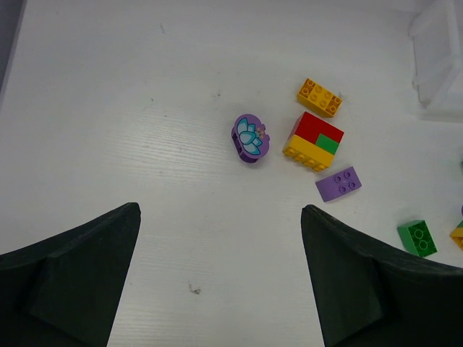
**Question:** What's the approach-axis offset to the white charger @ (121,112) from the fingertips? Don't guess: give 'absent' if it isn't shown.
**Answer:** absent

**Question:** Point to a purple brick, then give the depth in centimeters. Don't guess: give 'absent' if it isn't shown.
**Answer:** (338,183), 39.1 centimeters

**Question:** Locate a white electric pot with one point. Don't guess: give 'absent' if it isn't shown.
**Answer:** absent

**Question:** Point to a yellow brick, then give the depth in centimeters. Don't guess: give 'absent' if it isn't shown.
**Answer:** (319,97), 41.0 centimeters

